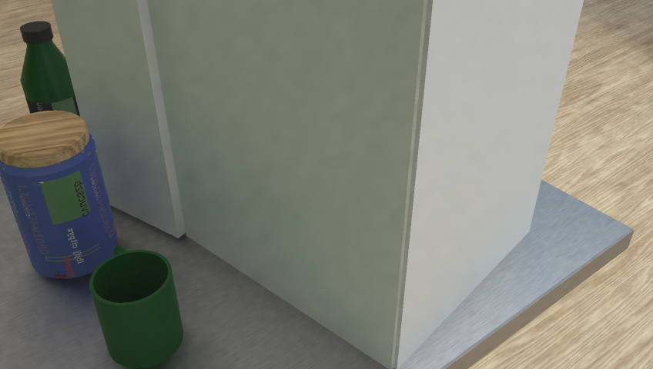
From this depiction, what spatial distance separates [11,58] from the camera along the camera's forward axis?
2.538m

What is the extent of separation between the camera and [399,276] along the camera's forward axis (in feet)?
1.582

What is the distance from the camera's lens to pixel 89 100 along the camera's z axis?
0.645m

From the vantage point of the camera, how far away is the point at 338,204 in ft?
1.614

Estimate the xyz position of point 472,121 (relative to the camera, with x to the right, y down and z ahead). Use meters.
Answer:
(0.105, -0.045, 0.467)

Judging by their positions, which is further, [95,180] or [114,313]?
[95,180]

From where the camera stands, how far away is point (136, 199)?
689 millimetres

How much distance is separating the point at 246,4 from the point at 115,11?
0.517 feet

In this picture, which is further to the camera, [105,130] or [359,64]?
[105,130]

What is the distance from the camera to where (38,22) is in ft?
2.246

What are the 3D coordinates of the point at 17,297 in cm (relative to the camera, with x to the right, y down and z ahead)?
(-29.3, 10.7, 61.5)

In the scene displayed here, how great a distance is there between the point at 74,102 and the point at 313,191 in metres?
0.351

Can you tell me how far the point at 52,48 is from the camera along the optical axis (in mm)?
686

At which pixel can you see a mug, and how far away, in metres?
(143, 320), 0.517 metres

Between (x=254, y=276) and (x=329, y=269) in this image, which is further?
(x=254, y=276)

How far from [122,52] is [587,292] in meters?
1.265

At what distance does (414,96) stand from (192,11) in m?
0.209

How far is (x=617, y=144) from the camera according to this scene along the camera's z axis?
6.630ft
